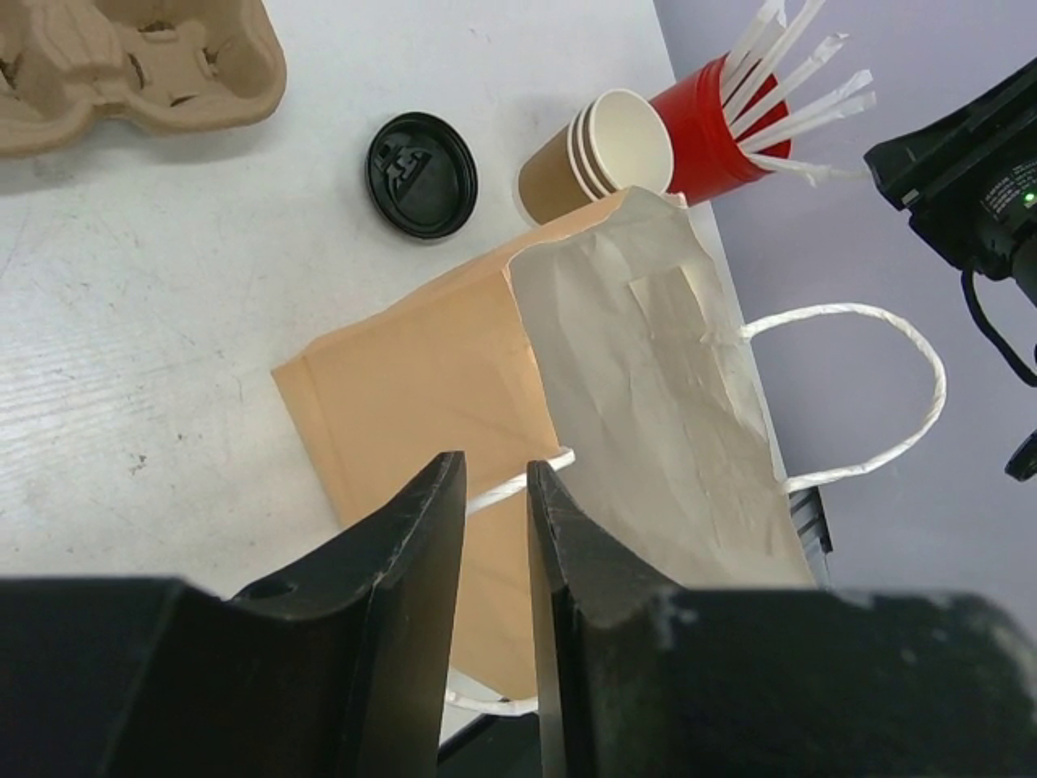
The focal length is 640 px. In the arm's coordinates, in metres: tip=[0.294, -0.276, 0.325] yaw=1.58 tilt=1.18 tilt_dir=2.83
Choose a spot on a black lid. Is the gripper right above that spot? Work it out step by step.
Black lid: at (423, 182)
Where the gripper would land: (208, 495)
Gap right in the image ≈ 0.126 m
Gap up in the image ≈ 0.242 m
Image right, in the arm's axes = (cos(yaw), sin(yaw)) = (cos(1.58), sin(1.58)) = (-0.009, 1.000)
Image up, in the arm's axes = (-sin(yaw), cos(yaw)) = (-1.000, -0.009)
Move = gap right * image right + gap up * image up = 0.126 * (-0.009, 1.000) + 0.242 * (-1.000, -0.009) = (-0.243, 0.124) m
Goal = tip + move = (0.294, -0.276) + (-0.243, 0.124) = (0.051, -0.152) m
Distance to move = sqrt((-0.243)^2 + 0.124^2) = 0.273 m
Lined up (within 0.02 m)? 0.273 >= 0.02, so no
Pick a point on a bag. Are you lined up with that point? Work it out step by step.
Bag: at (595, 333)
Where the gripper would land: (208, 495)
Gap right in the image ≈ 0.151 m
Gap up in the image ≈ 0.089 m
Image right, in the arm's axes = (cos(yaw), sin(yaw)) = (cos(1.58), sin(1.58)) = (-0.009, 1.000)
Image up, in the arm's axes = (-sin(yaw), cos(yaw)) = (-1.000, -0.009)
Move = gap right * image right + gap up * image up = 0.151 * (-0.009, 1.000) + 0.089 * (-1.000, -0.009) = (-0.090, 0.150) m
Goal = tip + move = (0.294, -0.276) + (-0.090, 0.150) = (0.204, -0.126) m
Distance to move = sqrt((-0.090)^2 + 0.150^2) = 0.175 m
Lined up (within 0.02 m)? 0.175 >= 0.02, so no
